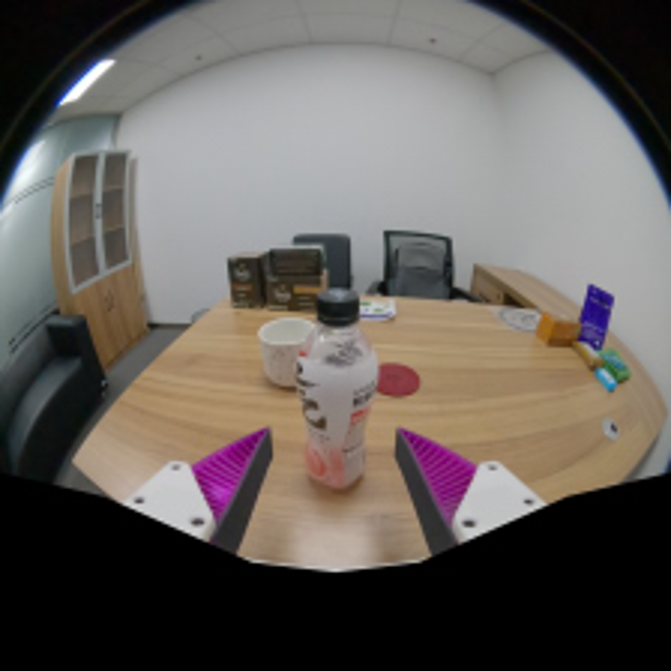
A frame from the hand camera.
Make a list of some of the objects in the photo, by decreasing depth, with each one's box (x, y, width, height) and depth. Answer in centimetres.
black mesh office chair: [294, 234, 59, 54], 155.2 cm
black mesh office chair: [368, 231, 114, 72], 131.2 cm
dark brown box: [267, 270, 63, 42], 66.3 cm
dark brown box: [228, 252, 39, 57], 64.8 cm
dark brown box: [270, 246, 54, 30], 62.2 cm
white cup: [258, 318, 57, 68], 44.1 cm
red round coaster: [377, 362, 42, 33], 43.3 cm
plastic bottle: [297, 288, 80, 200], 17.8 cm

